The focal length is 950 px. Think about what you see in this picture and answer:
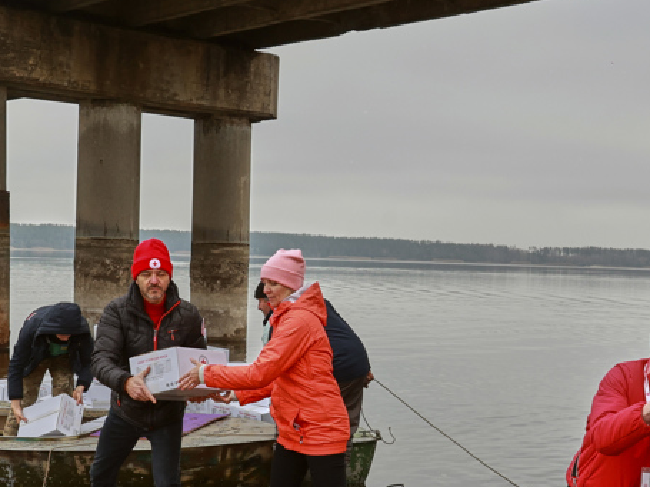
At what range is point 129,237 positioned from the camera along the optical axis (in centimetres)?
1925

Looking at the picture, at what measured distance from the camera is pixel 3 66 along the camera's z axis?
1748 centimetres

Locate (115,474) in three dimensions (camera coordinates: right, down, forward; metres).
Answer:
(-1.46, 1.61, 6.51)

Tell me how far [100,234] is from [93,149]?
5.52 ft

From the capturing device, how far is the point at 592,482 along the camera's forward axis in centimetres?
405

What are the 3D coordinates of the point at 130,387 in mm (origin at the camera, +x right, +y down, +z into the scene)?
(-1194, 897, 5833)

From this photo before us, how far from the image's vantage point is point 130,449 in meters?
6.32

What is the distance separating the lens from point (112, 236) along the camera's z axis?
19.2 meters

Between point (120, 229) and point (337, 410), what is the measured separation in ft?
47.5

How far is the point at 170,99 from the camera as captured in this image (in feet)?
62.2

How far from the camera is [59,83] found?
58.7 feet

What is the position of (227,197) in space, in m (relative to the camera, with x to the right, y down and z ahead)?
(-2.01, -0.91, 20.05)

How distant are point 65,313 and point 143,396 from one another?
231cm

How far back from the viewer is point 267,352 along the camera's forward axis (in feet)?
17.4

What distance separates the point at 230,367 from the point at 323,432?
675 millimetres

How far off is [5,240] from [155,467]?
44.3 feet

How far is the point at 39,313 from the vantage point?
7.74 metres
